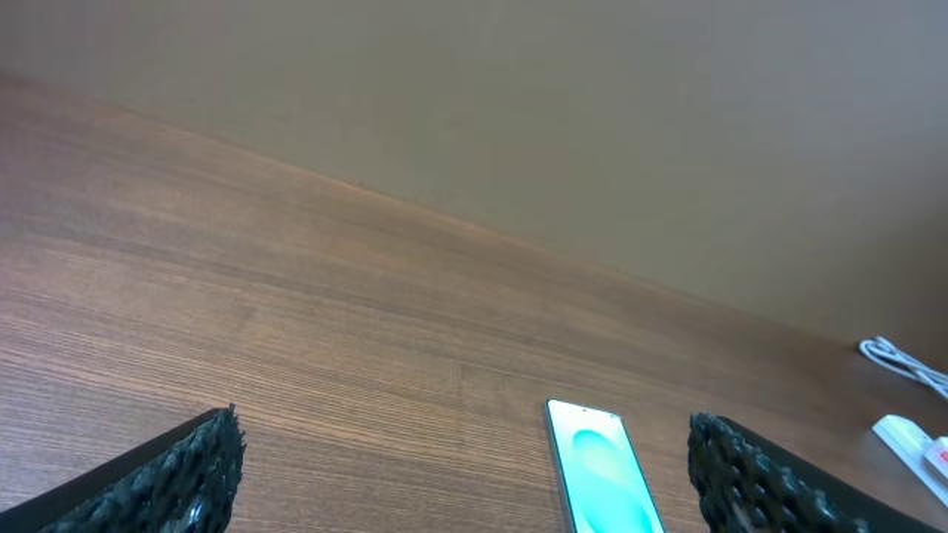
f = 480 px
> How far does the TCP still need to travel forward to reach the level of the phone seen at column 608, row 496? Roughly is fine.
6 in
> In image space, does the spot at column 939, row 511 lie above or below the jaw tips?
Below
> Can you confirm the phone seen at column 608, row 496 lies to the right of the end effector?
Yes
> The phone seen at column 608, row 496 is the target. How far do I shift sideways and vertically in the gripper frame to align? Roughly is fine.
Right by 4 in and down by 8 in
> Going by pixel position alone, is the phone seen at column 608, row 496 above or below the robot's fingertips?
Below
